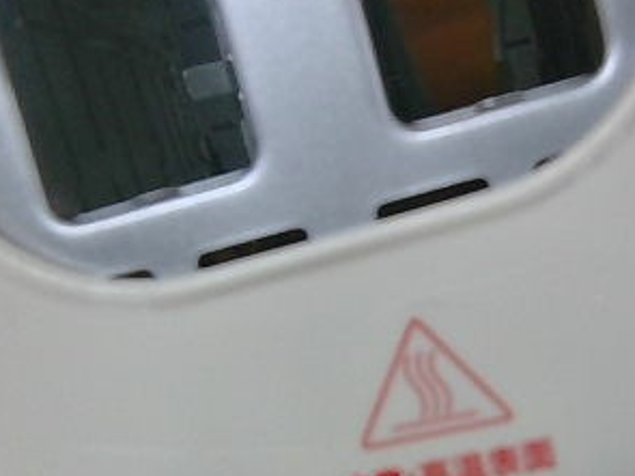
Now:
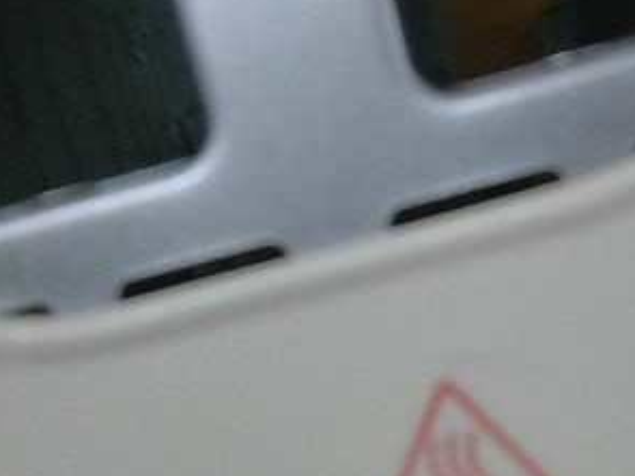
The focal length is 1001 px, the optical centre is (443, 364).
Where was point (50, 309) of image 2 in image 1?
[151, 273]
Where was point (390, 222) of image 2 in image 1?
[376, 214]
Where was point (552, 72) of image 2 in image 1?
[482, 112]
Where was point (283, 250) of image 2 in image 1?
[306, 233]
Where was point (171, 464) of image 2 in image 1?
[233, 373]
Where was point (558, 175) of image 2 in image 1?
[486, 182]
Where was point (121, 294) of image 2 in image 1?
[198, 262]
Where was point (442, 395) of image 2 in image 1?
[412, 328]
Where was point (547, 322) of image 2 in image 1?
[480, 276]
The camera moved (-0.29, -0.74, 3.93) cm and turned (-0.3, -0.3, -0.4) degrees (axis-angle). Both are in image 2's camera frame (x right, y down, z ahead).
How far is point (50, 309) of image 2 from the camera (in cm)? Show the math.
In image 1: (151, 273)
Lens distortion: small
Without the rotation = (151, 273) rotated by (0.3, 0.3, 0.4) degrees = (157, 266)
Disparity in x = 157 - 50 = 107 px
Pixels from centre = 157 - 443 = -286 px
Depth = (focal length × move right - pixels from centre × move ahead) / disparity = (1001 × (-0.29) - (-286) × 3.93) / 107 = (-290.29 - (-1123.98)) / 107 = 833.69 / 107 = 7.8 cm
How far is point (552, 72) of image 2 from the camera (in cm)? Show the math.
In image 1: (482, 112)
Lens distortion: small
Without the rotation = (482, 112) rotated by (0.3, 0.3, 0.4) degrees = (489, 107)
Disparity in x = 489 - 552 = -63 px
Pixels from centre = 489 - 443 = 46 px
Depth = (focal length × move right - pixels from centre × move ahead) / disparity = (1001 × (-0.29) - 46 × 3.93) / (-63) = (-290.29 - 180.78) / (-63) = -471.07 / (-63) = 7.5 cm
